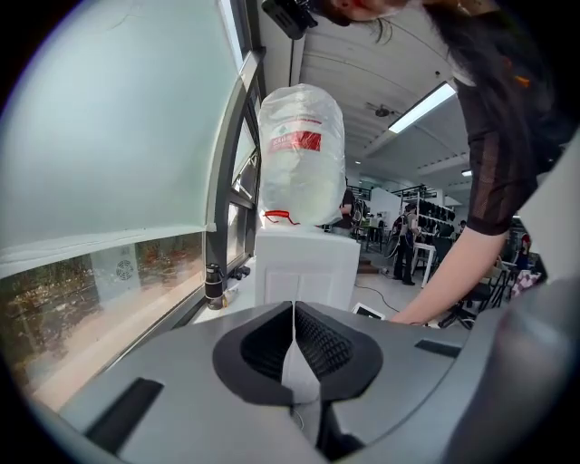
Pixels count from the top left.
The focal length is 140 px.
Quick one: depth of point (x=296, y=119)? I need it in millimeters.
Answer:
318 mm
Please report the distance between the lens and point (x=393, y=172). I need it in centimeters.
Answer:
282.7 cm
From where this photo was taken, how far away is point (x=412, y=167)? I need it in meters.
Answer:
2.734 m
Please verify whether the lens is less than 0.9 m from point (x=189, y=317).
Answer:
yep
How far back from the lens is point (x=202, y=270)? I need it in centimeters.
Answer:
77.1 cm
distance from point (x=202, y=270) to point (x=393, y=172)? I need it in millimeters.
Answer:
4176 mm
